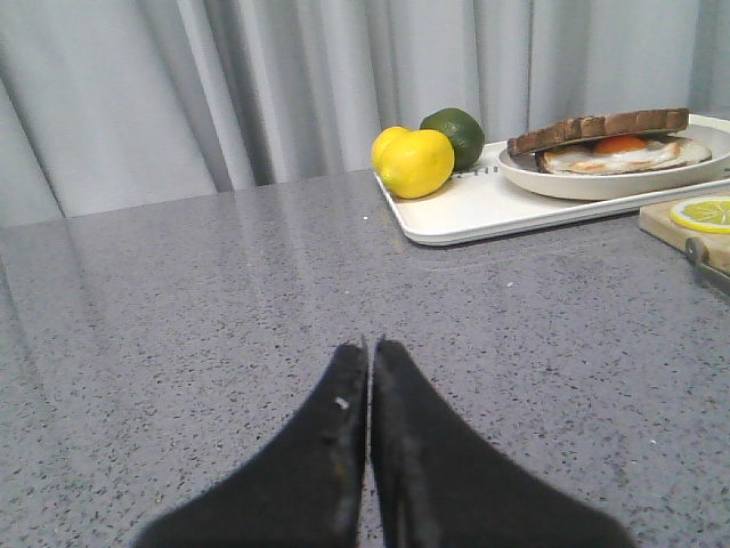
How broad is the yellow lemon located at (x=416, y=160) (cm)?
~7.4 cm
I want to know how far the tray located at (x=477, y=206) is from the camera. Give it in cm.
~50.4 cm
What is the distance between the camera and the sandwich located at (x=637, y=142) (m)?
~0.493 m
